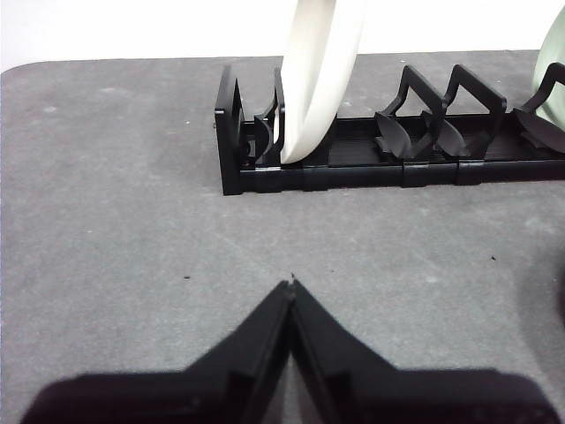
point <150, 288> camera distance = 0.27 m
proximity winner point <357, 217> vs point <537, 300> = point <537, 300>
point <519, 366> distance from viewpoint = 0.22 m
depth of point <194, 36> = 0.65 m
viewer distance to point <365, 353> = 0.08 m
